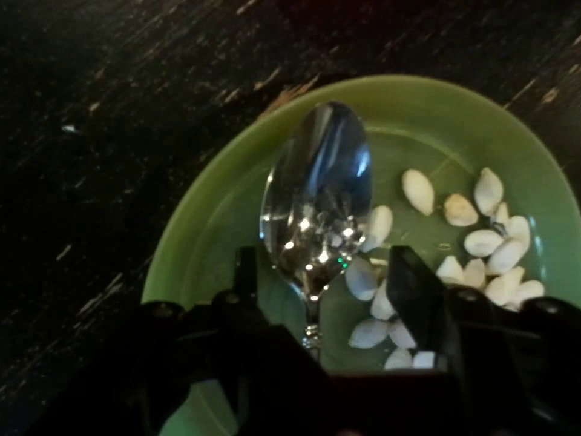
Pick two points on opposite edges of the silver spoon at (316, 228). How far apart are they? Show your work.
True span ≈ 3.9 cm
Edges: (259, 220), (365, 236)
Apparent span = √((365 − 259)² + (236 − 220)²) = 107 px
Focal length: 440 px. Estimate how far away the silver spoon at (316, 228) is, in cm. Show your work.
Depth = focal length × true span ÷ apparent span = 440 × 3.9 ÷ 107 = 16.0 cm
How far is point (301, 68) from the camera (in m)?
0.169
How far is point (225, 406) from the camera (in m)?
0.182
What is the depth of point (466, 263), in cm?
19.7
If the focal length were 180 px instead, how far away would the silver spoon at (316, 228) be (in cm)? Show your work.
Depth = focal length × true span ÷ apparent span = 180 × 3.9 ÷ 107 = 6.6 cm
